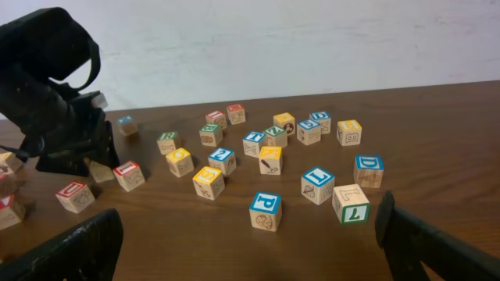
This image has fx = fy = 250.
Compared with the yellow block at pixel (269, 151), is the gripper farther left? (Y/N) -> Y
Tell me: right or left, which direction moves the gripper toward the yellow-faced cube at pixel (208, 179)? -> left
